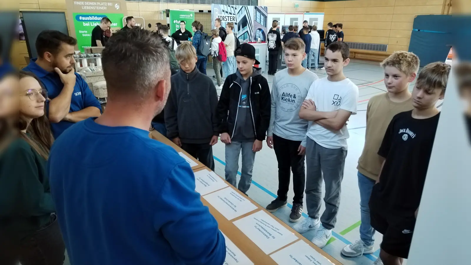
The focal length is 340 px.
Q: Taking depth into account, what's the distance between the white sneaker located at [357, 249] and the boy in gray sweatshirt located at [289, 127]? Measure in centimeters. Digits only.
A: 113
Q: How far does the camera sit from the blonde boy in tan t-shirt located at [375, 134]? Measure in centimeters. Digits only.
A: 236
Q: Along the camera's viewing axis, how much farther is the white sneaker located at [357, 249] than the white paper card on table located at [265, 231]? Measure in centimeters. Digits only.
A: 83
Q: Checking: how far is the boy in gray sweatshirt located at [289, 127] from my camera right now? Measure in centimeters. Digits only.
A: 295
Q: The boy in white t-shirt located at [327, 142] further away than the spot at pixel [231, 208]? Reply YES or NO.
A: YES.
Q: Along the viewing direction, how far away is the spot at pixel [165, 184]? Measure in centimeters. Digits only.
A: 123
